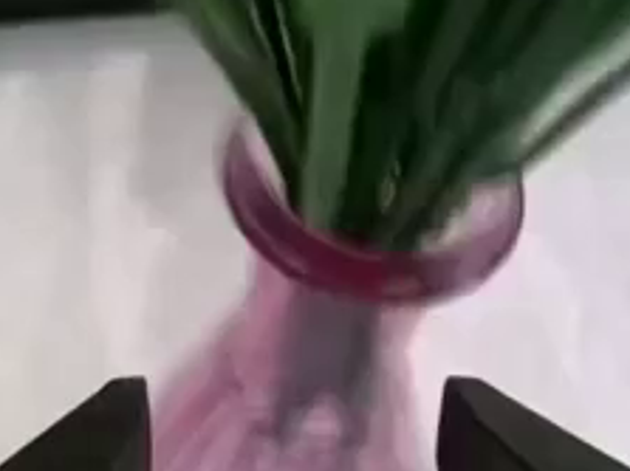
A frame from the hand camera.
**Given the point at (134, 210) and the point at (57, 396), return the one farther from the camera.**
Between the point at (134, 210) and the point at (57, 396), the greater distance from the camera belongs to the point at (134, 210).

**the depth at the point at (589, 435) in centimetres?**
The picture puts the point at (589, 435) at a depth of 25.0 cm.

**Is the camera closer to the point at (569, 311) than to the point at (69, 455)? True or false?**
False.

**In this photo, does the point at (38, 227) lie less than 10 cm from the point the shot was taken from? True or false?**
False.

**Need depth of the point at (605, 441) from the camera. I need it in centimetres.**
From the lens, the point at (605, 441) is about 25.0 cm away.

